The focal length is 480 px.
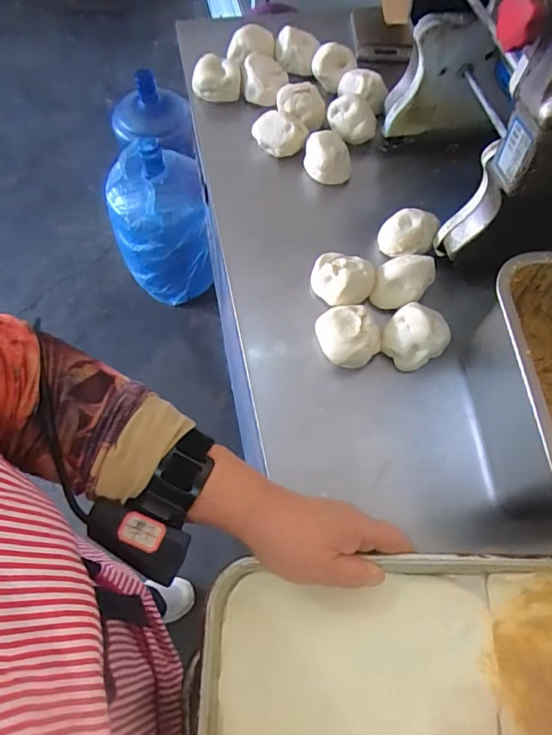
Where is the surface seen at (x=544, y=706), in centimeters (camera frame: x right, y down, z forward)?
(18.7, 23.7, 33.4)

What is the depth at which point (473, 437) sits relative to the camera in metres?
0.559

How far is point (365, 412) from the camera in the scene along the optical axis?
22.04 inches

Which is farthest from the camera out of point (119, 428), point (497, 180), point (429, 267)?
point (429, 267)

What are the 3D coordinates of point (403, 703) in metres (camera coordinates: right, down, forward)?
(0.089, 0.233, 0.332)

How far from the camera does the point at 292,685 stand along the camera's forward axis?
1.120ft

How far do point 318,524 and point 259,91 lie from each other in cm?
68.8

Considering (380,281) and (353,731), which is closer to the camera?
(353,731)

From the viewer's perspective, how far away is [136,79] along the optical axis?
130.5 cm

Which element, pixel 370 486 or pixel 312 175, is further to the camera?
pixel 312 175

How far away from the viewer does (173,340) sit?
1.576 meters

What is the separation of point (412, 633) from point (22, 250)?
176.6 cm

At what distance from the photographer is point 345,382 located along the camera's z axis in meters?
0.592

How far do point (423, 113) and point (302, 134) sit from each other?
18.5 centimetres

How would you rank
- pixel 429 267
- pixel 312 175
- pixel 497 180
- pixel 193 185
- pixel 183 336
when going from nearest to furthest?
pixel 497 180
pixel 429 267
pixel 312 175
pixel 193 185
pixel 183 336

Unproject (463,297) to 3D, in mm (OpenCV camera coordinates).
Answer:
(264, -99, 673)

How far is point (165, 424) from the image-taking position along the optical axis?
1.115ft

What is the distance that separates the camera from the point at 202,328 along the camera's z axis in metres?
1.540

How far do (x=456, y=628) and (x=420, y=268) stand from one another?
40.2cm

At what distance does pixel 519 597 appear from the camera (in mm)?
366

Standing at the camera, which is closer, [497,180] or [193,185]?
[497,180]

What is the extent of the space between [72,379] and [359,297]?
38.1 centimetres

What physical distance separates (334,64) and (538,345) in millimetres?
581
